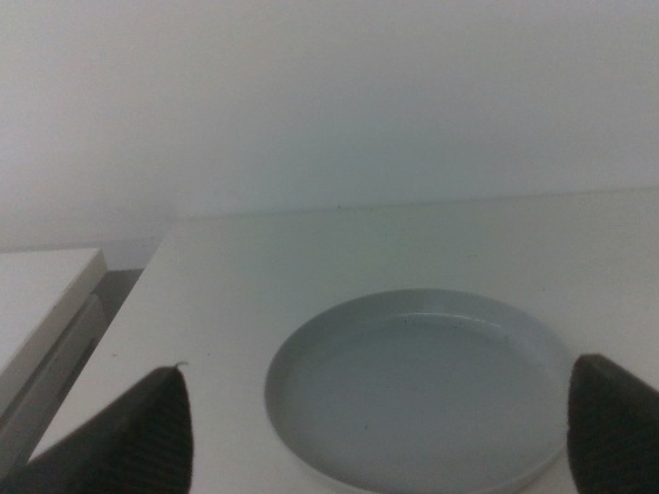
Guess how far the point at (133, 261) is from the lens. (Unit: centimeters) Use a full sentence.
Measured from the camera, the point at (133, 261) is 67.0 centimeters away.
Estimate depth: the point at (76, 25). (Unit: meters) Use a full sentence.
Along the camera's viewing axis, the point at (76, 25) is 0.561 meters out.
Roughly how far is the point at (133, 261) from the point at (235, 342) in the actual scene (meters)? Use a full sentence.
The point at (133, 261) and the point at (235, 342) sit about 0.274 meters from each other.
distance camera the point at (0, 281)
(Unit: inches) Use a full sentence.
From where the picture was taken, the point at (0, 281) is about 21.8 inches away.
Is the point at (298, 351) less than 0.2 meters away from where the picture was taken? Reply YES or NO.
NO
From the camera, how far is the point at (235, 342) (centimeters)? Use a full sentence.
In this image, the depth of the point at (235, 342) is roughly 44.0 centimeters.
